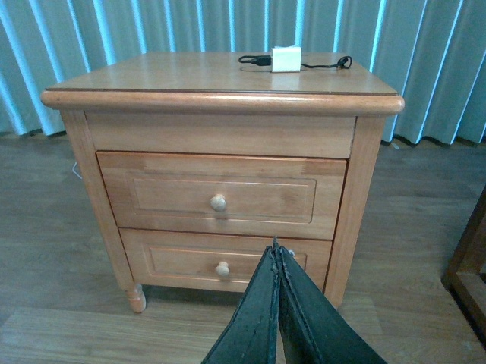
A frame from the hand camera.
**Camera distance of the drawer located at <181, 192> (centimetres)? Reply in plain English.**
Seen from the camera, the drawer located at <181, 192> lies at a depth of 48.1 cm.

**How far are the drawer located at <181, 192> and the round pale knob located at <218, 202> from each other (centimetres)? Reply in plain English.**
The vector from the drawer located at <181, 192> to the round pale knob located at <218, 202> has a length of 6.6 cm.

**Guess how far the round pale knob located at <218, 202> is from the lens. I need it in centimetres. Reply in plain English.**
Looking through the camera, the round pale knob located at <218, 202> is about 46.0 cm away.

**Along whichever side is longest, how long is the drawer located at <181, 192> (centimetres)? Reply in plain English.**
The real-world length of the drawer located at <181, 192> comes to approximately 37.1 cm.

